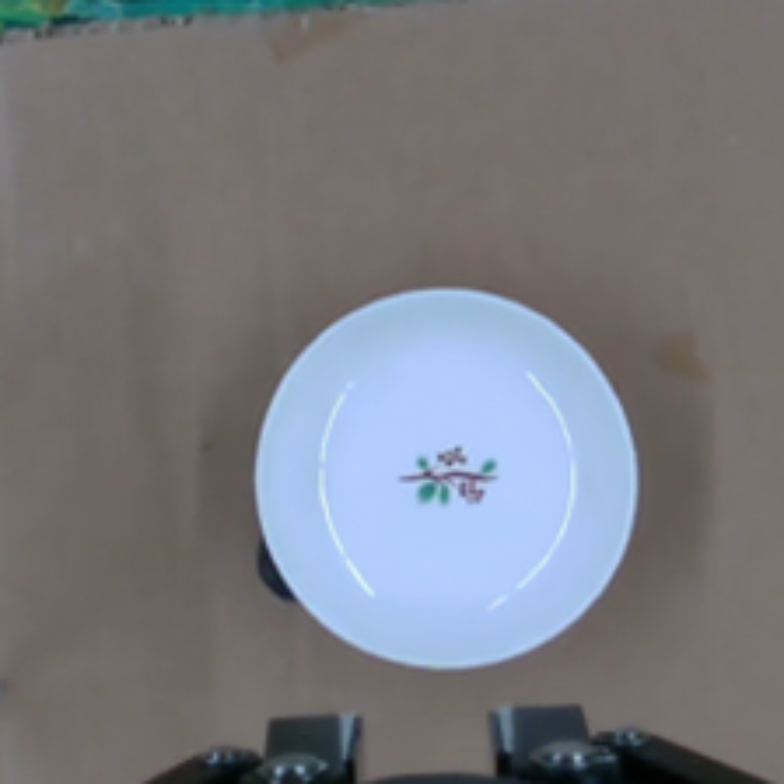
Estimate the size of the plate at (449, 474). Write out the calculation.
Actual size ≈ 10.3 cm
Opposite edges: (257, 479), (635, 479)
Size in the image = 635 - 257 = 378 px
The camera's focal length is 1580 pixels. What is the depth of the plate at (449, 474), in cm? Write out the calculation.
Depth = focal length · actual size / size in the image = 1580 · 10.3 / 378 = 43.1 cm
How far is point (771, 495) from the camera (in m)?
0.436
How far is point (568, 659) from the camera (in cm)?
44.1
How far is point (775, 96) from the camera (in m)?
0.437
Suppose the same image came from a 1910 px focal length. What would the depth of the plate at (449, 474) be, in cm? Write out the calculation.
Depth = focal length · actual size / size in the image = 1910 · 10.3 / 378 = 52.0 cm
